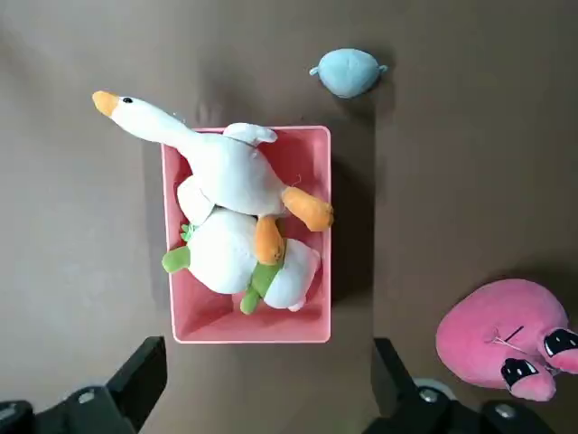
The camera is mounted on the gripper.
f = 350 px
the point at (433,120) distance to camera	578 mm
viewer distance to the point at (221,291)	519 mm
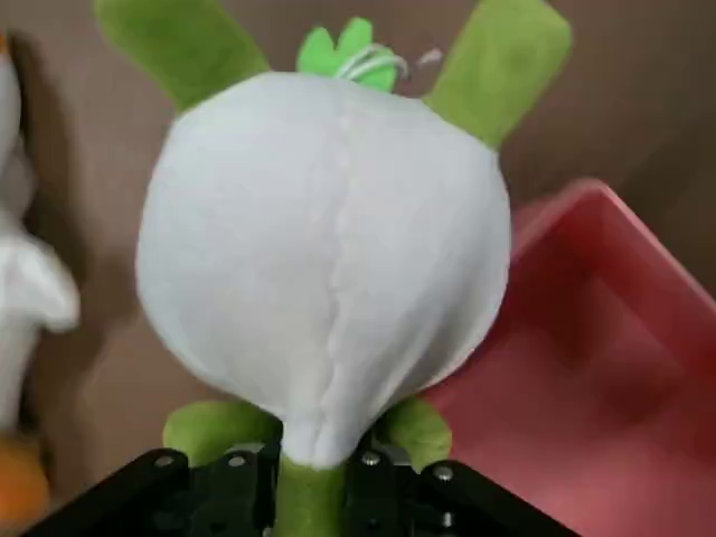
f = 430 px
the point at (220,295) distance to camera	96 mm
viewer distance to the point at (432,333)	102 mm
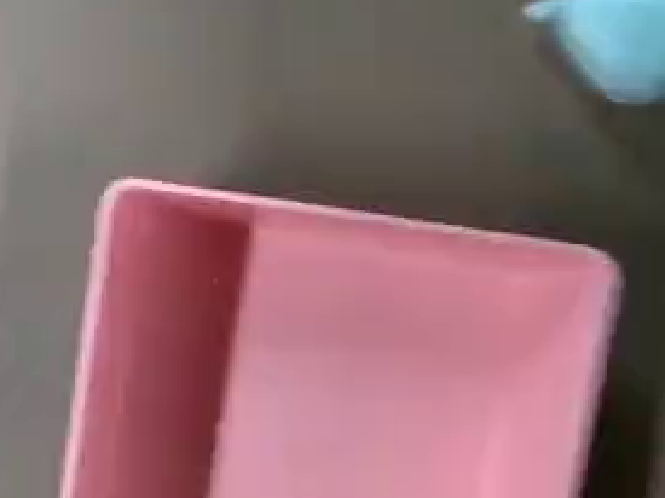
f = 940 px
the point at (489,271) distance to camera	540 mm
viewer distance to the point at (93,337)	424 mm
